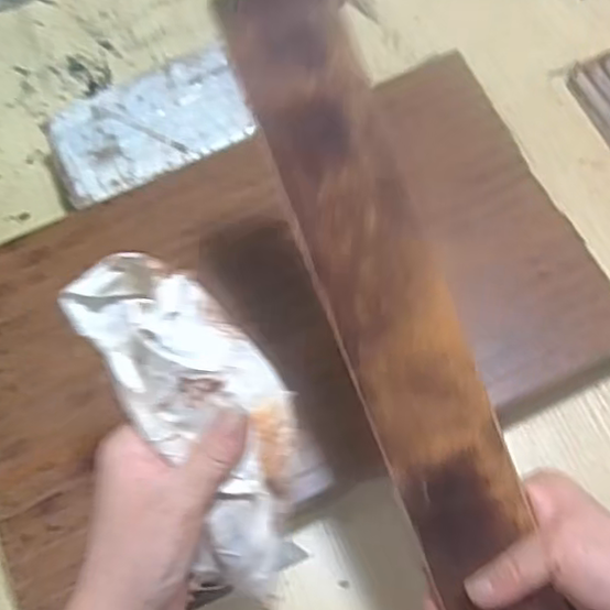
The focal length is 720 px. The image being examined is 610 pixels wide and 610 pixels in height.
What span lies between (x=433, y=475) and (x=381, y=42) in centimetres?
48.1

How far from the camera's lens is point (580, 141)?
661 mm

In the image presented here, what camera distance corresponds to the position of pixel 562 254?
1.791 feet

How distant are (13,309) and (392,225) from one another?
0.320 m

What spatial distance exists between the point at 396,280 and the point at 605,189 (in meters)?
0.358

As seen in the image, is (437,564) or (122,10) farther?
(122,10)

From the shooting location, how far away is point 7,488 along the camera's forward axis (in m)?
0.482

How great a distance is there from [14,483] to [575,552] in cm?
36.0

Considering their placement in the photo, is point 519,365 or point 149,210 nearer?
point 519,365

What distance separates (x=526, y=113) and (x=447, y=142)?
0.485ft

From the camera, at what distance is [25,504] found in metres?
0.480

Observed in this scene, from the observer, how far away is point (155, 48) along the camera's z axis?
2.374 feet

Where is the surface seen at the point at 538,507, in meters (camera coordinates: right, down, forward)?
(0.120, 0.104, 0.363)

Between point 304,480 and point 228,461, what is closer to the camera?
point 228,461

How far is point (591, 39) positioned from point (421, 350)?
0.488 m

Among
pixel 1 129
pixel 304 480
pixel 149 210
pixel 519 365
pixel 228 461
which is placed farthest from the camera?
pixel 1 129

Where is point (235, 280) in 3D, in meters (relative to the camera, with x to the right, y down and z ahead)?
(-0.051, -0.017, 0.529)

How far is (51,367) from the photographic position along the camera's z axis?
523 millimetres

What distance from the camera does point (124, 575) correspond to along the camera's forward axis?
32.1 cm

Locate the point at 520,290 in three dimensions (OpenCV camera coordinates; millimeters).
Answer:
(159, -10, 537)

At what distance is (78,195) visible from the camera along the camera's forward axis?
1.939 ft

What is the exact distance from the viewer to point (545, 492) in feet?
1.214

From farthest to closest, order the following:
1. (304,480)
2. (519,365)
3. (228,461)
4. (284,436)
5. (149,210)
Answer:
(149,210)
(519,365)
(304,480)
(284,436)
(228,461)
